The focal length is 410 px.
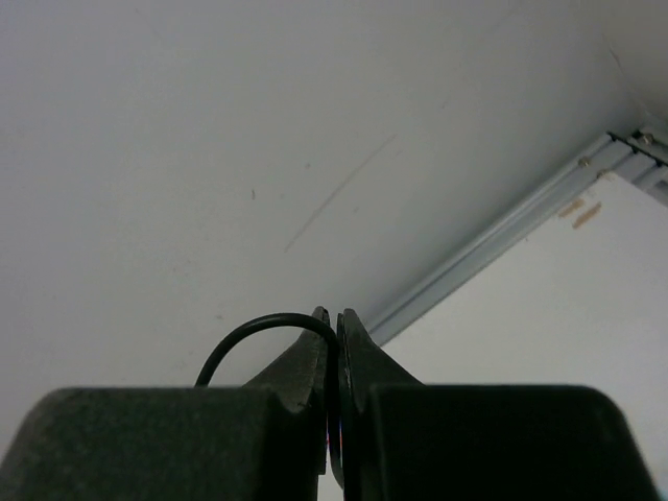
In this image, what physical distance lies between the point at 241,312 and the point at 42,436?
19.60 inches

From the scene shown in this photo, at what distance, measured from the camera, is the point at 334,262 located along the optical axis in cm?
49.2

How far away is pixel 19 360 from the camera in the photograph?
19.77 inches

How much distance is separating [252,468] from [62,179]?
1.445 ft

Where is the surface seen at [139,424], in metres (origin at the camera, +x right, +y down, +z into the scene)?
(-0.016, 0.013, 0.032)

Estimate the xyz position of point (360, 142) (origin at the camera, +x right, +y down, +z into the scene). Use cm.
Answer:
(2.1, -11.0, 40.7)

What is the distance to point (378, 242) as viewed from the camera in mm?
484

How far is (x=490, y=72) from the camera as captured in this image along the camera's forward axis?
0.386 metres

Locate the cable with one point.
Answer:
[251, 327]

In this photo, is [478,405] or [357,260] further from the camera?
[357,260]

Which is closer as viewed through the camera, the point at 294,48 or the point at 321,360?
the point at 321,360

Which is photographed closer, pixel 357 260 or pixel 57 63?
pixel 57 63

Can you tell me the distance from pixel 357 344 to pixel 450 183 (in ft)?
1.247

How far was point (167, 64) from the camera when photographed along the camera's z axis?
33.9cm

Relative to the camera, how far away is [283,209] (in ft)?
1.439

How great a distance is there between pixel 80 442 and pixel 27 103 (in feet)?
1.360

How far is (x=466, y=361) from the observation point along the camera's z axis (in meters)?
0.397

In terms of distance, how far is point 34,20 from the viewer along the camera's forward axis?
307mm
